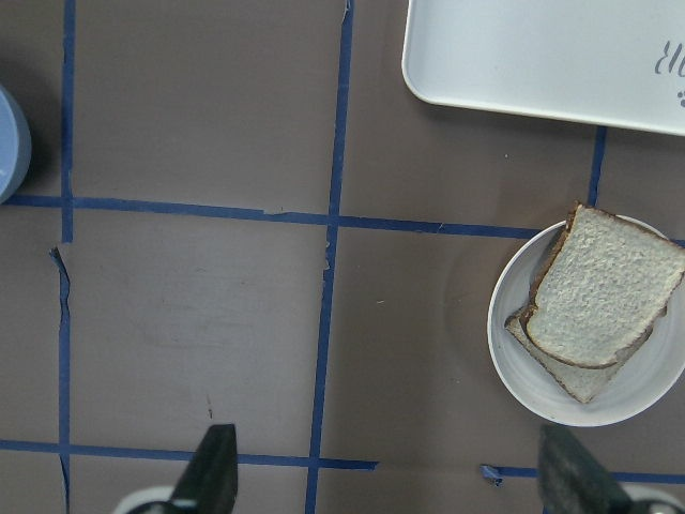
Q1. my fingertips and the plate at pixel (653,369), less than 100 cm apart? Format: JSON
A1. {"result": true}

